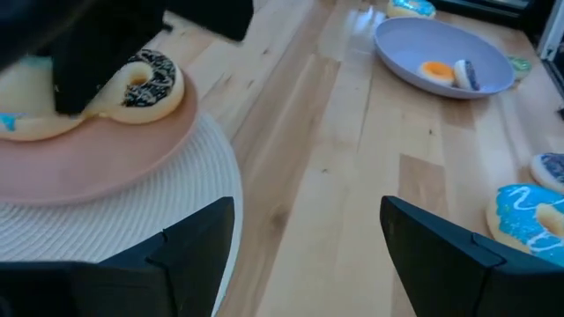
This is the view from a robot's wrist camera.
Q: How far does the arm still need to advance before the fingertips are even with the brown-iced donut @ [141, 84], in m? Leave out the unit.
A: 0.168
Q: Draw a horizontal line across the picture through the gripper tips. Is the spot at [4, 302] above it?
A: no
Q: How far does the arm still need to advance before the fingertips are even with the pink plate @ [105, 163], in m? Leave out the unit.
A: 0.121
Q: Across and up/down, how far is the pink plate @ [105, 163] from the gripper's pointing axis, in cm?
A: 15.7 left / 2.5 down
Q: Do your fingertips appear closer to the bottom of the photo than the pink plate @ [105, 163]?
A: yes
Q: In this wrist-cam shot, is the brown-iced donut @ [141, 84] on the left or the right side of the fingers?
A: left
